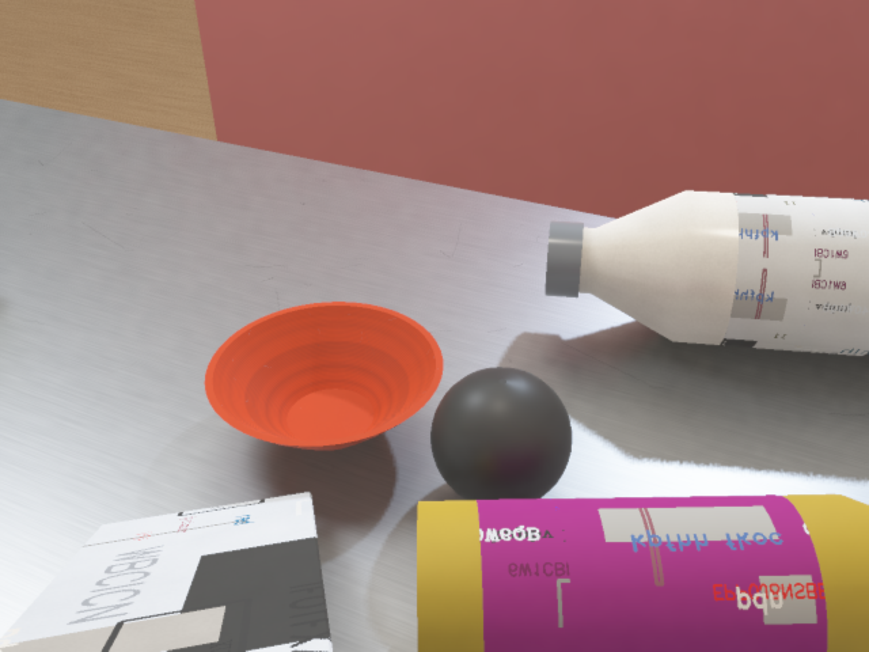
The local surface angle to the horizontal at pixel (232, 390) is 45 deg.
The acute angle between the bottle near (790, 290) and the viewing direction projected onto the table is 80 deg.
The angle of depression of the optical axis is 35 deg.
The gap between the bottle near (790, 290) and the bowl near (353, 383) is 5.4 cm.
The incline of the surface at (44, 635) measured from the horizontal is 33 deg.
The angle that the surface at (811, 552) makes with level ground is 17 deg.
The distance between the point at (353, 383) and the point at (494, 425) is 8.8 cm.
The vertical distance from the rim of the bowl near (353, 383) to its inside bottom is 2.2 cm.
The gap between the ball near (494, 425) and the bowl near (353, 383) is 0.5 cm.
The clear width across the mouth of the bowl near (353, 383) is 7.7 cm.
